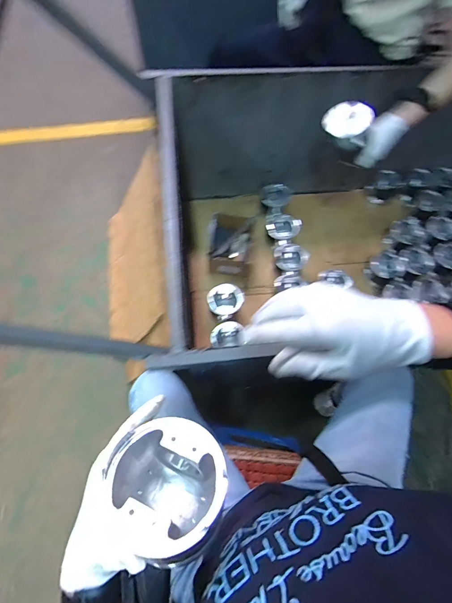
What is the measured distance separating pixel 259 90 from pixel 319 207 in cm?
43.7

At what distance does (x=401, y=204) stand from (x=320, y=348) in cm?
113.5

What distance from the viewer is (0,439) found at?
3.414 feet

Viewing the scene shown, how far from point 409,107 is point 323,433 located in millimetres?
764

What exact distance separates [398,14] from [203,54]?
2.025 feet

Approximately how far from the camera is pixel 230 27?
3.251 feet

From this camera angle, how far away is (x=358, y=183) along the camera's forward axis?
1125 millimetres

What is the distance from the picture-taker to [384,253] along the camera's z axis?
105.2 cm

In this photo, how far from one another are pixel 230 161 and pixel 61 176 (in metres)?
0.753

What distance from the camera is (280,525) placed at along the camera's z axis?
284mm

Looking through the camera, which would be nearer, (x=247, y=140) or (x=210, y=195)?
(x=247, y=140)

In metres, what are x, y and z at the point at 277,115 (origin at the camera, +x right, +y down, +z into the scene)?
(0.158, -0.568, 0.947)

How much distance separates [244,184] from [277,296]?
3.150ft

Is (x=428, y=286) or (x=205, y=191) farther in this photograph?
(x=205, y=191)

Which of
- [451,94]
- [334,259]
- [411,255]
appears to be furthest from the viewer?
[334,259]

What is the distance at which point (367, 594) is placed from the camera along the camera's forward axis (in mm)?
216

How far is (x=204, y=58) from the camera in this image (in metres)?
1.089

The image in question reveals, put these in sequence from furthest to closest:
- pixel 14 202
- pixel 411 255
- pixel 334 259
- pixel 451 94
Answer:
pixel 14 202
pixel 334 259
pixel 411 255
pixel 451 94

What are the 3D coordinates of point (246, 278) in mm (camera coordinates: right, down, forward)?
(69, -78, 1048)

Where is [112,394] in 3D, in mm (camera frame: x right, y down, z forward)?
(-426, 345, 1158)

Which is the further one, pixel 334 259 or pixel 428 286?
pixel 334 259

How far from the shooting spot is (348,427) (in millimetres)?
620

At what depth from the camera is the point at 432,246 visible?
105.0cm
